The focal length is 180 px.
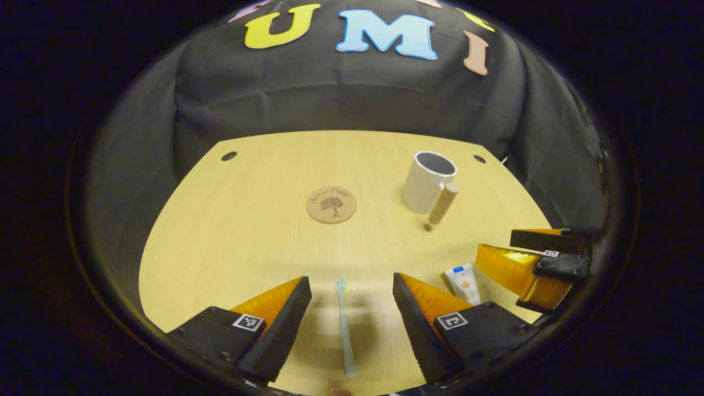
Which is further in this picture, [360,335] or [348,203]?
[348,203]

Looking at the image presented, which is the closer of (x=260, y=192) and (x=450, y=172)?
(x=450, y=172)

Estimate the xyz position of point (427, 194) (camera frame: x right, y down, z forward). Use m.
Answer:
(0.134, -0.017, 0.296)

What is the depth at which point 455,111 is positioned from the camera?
60.4 cm

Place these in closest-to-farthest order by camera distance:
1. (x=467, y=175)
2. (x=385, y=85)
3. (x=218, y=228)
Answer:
1. (x=218, y=228)
2. (x=467, y=175)
3. (x=385, y=85)

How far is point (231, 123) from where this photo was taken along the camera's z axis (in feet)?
2.037

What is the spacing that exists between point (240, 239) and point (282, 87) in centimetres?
68.5

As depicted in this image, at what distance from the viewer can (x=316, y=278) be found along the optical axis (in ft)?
0.756

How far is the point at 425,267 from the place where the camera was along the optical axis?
0.819 ft

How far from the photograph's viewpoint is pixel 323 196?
0.347m

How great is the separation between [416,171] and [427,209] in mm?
89

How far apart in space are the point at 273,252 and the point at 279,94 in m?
0.708

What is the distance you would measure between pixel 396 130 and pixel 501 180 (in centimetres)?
50.4

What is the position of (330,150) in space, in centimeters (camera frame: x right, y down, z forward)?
(-6.7, -18.3, 50.8)

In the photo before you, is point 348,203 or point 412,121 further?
point 412,121

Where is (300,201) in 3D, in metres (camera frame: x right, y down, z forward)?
(-0.105, -0.006, 0.339)

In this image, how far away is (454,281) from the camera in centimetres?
21.6

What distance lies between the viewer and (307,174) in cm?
41.2

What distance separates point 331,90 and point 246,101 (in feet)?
1.287

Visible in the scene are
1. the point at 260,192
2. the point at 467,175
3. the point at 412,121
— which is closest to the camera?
the point at 260,192

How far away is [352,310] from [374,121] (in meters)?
0.740

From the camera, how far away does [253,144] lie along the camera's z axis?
0.543m

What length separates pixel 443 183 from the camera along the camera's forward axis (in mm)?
272
